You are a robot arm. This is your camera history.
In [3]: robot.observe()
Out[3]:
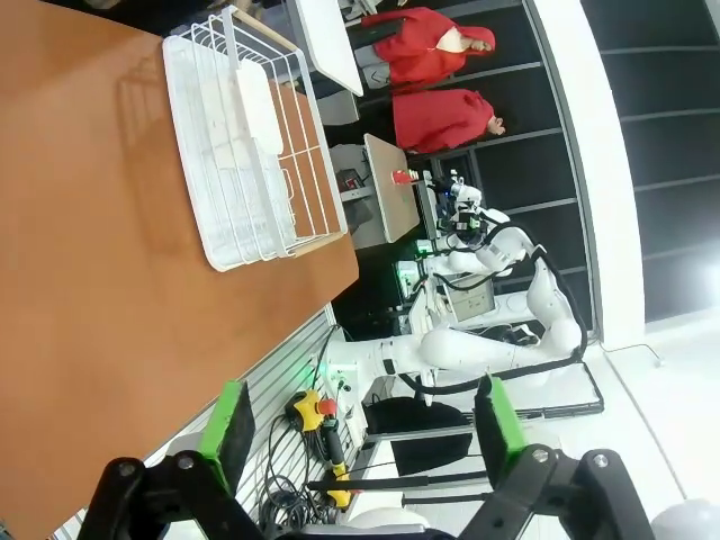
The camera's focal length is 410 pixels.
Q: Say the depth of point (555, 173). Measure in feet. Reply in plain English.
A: About 14.5 feet from the camera.
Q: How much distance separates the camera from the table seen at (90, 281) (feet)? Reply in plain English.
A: That's 1.3 feet.
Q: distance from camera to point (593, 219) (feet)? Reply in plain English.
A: 13.5 feet or so.
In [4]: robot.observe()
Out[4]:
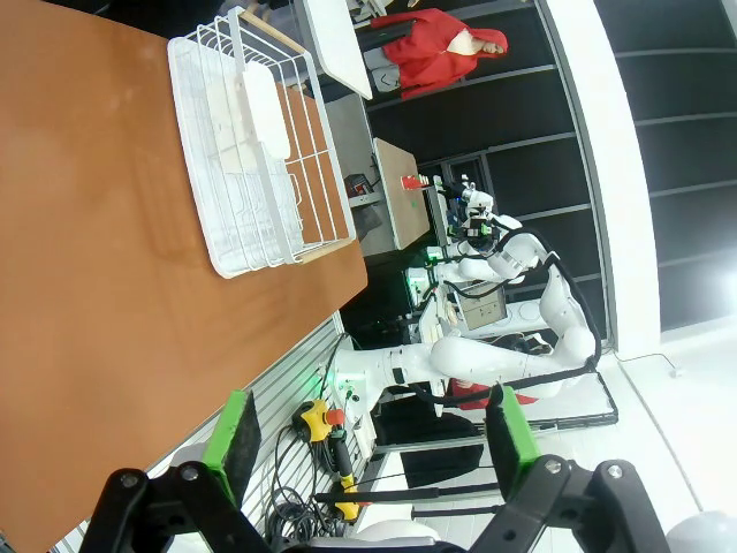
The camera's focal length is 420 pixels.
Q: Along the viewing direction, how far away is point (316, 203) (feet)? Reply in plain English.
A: The depth is 3.4 feet.
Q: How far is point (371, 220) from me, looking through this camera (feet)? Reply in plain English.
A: Point (371, 220) sits about 9.1 feet away.
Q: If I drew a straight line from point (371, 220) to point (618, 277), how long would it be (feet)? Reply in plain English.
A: Around 10.6 feet.
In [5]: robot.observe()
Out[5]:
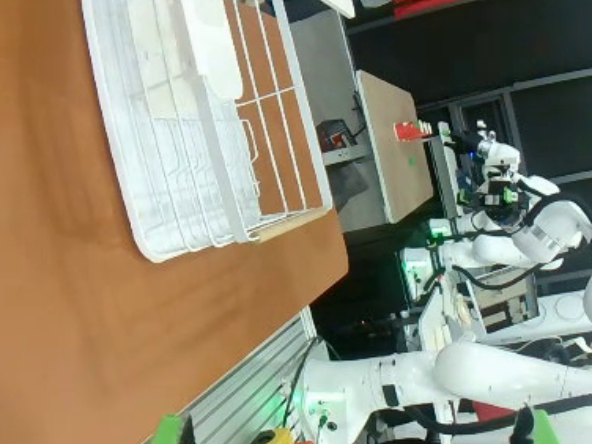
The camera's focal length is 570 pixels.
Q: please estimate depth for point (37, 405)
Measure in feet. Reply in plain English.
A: Depth: 1.5 feet.
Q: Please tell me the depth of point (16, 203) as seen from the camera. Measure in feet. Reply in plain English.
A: It's about 1.6 feet away.
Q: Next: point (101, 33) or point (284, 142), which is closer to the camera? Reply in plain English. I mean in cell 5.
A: Point (101, 33) is nearer the lens.
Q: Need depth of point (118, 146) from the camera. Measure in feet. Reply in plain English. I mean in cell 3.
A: Around 1.5 feet.
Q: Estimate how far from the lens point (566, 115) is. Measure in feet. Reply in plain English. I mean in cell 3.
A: About 13.3 feet from the camera.
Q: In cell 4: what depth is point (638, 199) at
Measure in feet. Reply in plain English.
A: The camera is 12.9 feet from point (638, 199).
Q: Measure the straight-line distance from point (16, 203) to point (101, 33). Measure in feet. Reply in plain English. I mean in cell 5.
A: About 0.8 feet apart.
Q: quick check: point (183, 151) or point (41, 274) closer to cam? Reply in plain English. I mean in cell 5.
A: It's point (41, 274).
